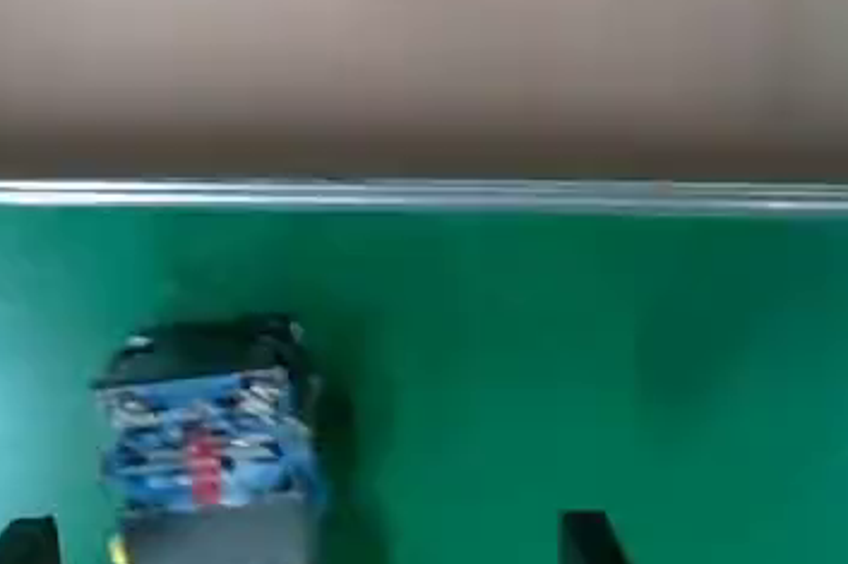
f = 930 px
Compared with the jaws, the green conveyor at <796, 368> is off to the right.
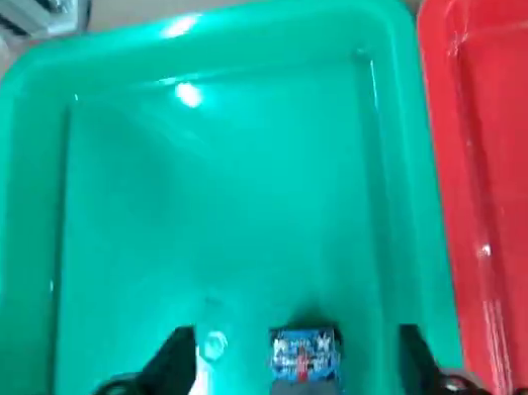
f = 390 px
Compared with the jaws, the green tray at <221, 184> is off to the left.
